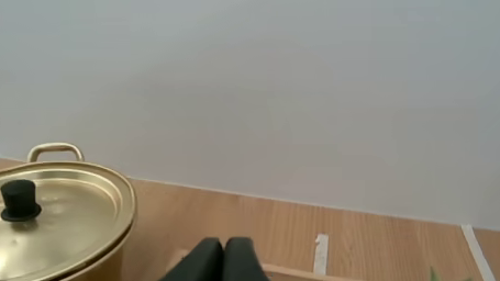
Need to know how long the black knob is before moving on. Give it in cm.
3.1 cm.
